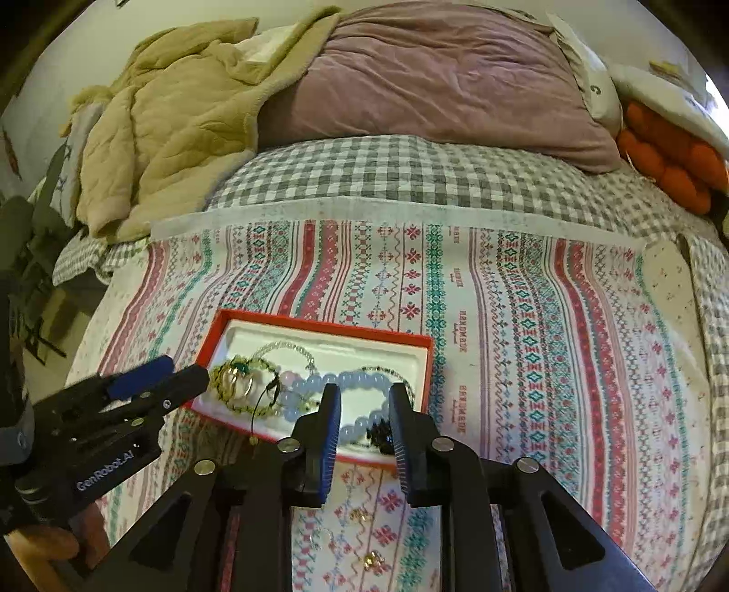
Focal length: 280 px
1. In terms of distance from the camera, by what margin does the beige quilt at <182, 123> exceed the red jewelry box at <428, 364>?
approx. 24.2 cm
2. In terms of distance from the camera, by what margin does point <167, 167> exceed point <165, 226>?
approx. 6.6 cm
3. In terms of distance from the camera, by what margin does point <199, 168> exceed the cloth at <501, 319>?
approx. 18.8 cm
4. In terms of distance from the camera, by what margin does point <276, 165> exceed point <367, 353>?
approx. 18.9 cm
